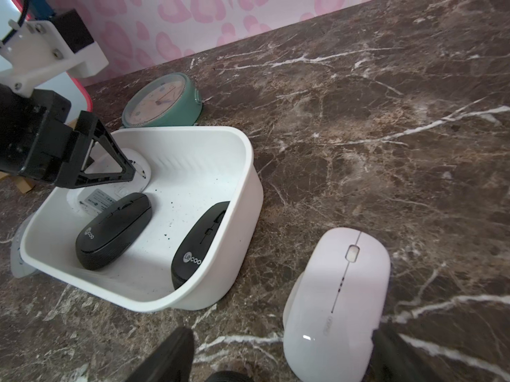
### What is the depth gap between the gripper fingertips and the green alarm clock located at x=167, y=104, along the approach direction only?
0.324 meters

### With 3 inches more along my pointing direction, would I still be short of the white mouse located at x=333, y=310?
No

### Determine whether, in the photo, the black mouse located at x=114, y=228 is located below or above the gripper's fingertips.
Above

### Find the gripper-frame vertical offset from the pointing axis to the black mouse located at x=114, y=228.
Down: 0.050 meters

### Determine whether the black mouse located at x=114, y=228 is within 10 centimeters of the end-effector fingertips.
No

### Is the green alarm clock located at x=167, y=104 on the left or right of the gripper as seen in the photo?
Left

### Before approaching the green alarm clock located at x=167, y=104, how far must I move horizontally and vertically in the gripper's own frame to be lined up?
Left: 0.175 meters, up: 0.061 meters

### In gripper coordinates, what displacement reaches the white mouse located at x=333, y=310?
Right: 0.035 meters, down: 0.038 meters, forward: 0.046 meters

